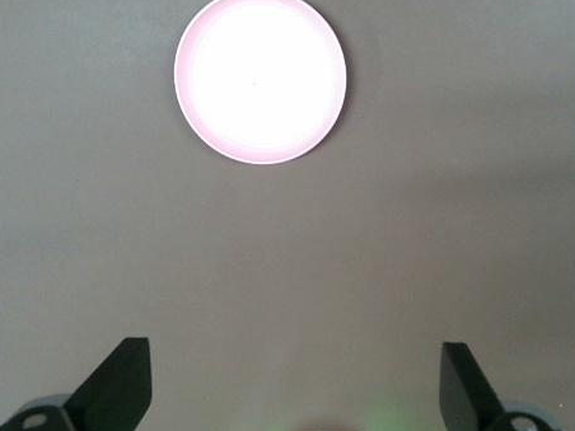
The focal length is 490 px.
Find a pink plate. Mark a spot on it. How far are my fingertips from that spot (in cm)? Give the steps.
Where the fingertips would meet: pixel (296, 370), depth: about 16.4 cm
Pink plate: pixel (260, 70), depth: about 57.9 cm
Forward = object depth - fingertip depth = 57.9 - 16.4 = 41.5 cm
Right of the fingertips: about -6.8 cm
Down from the fingertips: about -19.6 cm
Distance = sqrt(forward^2 + right^2 + down^2) = sqrt(41.5^2 + (-6.8)^2 + (-19.6)^2) = 46.4 cm
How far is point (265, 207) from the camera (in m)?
0.631
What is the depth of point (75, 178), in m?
0.628
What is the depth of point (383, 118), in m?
0.598
